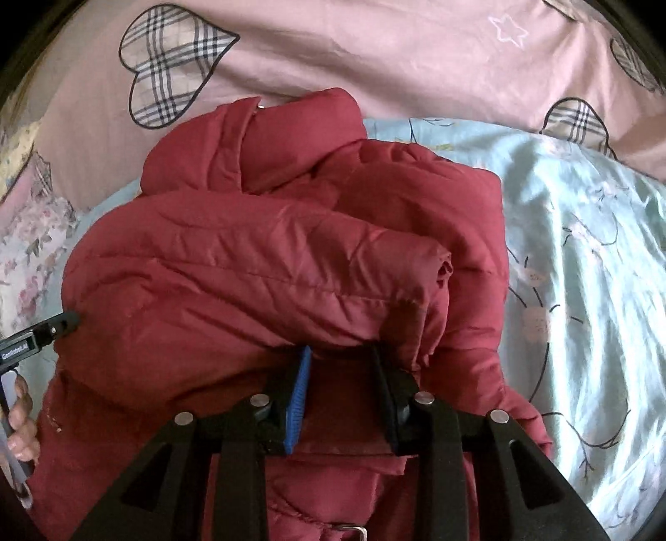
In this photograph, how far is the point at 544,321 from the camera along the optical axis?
12.3 cm

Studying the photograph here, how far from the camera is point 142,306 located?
0.359 ft

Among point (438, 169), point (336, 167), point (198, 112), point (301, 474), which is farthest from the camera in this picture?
point (198, 112)

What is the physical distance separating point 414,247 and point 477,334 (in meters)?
0.048

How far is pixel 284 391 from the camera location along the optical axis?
0.081 meters

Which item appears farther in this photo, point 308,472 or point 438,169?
point 438,169

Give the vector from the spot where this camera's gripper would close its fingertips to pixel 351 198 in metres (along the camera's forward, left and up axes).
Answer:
(0.001, -0.006, 0.082)

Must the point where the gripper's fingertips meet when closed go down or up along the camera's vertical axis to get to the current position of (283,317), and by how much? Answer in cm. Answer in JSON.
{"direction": "up", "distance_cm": 2.3}

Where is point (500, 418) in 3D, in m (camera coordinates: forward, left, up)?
(0.062, -0.052, -0.043)

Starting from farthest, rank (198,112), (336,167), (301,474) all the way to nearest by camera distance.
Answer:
1. (198,112)
2. (336,167)
3. (301,474)

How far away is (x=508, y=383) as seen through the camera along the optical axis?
11.8 cm

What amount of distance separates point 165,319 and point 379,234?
109mm

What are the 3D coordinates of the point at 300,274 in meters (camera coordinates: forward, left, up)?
(0.103, 0.015, 0.005)

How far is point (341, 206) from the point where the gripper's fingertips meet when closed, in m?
0.078

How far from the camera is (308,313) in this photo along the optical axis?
10.3 centimetres

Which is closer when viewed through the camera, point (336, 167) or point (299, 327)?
point (299, 327)

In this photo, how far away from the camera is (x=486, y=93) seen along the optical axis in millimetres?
203

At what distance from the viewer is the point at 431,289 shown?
9.3 centimetres

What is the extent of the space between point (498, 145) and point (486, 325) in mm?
228

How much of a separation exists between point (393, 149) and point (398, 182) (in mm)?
96

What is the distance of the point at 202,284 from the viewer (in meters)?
0.110

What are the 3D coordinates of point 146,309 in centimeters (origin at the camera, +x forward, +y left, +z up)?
(10.8, 10.2, -1.3)

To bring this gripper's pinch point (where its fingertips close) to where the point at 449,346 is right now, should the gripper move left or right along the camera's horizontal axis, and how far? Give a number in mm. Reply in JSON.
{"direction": "right", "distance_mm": 47}

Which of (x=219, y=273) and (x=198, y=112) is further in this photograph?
(x=198, y=112)

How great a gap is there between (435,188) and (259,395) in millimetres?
119

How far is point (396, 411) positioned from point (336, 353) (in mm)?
43

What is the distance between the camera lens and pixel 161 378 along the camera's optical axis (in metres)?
0.099
